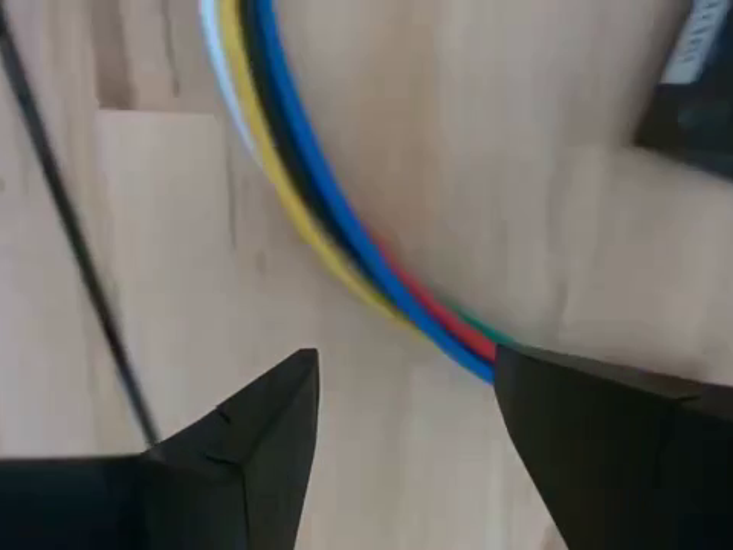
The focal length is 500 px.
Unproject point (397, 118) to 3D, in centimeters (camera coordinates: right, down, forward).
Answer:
(0.9, -4.3, 13.5)

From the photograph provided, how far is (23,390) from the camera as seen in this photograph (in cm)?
15.3

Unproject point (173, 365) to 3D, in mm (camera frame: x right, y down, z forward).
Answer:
(-60, 28, 153)

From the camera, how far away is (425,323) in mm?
147

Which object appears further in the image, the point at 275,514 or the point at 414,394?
the point at 414,394

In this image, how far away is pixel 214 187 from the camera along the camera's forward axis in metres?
0.138

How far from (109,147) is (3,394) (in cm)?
8.7

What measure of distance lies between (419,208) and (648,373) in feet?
0.265

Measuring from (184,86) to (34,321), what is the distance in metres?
0.084

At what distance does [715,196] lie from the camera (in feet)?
0.473

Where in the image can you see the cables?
[316, 216]

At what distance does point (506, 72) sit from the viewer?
0.133m

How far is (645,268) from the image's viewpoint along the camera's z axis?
0.150 metres

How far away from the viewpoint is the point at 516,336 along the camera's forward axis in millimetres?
154

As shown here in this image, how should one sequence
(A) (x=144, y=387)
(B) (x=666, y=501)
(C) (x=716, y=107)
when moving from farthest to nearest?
(A) (x=144, y=387)
(C) (x=716, y=107)
(B) (x=666, y=501)

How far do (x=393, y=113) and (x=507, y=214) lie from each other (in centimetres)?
4.4

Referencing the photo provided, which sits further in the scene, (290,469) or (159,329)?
(159,329)

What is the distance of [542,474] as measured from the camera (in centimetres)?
8.8
